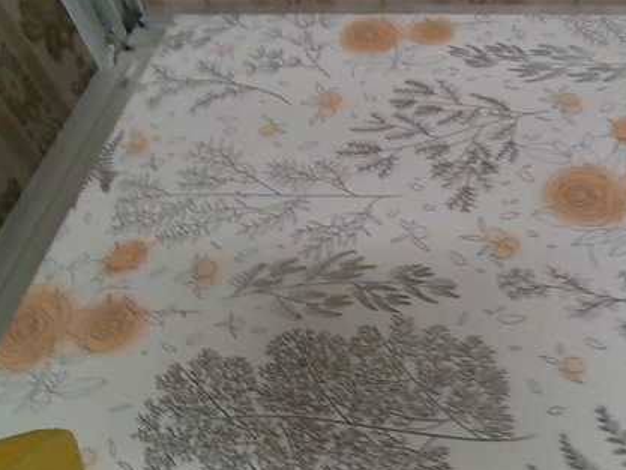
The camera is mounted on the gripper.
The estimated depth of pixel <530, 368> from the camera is 23.8 centimetres.
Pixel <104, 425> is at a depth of 25.6 centimetres.
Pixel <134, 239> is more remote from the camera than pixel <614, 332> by 7.6 centimetres.
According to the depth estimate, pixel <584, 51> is 34.7 centimetres from the camera.
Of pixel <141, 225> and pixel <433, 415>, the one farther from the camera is pixel <141, 225>.
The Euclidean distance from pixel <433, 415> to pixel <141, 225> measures 18.2 centimetres.
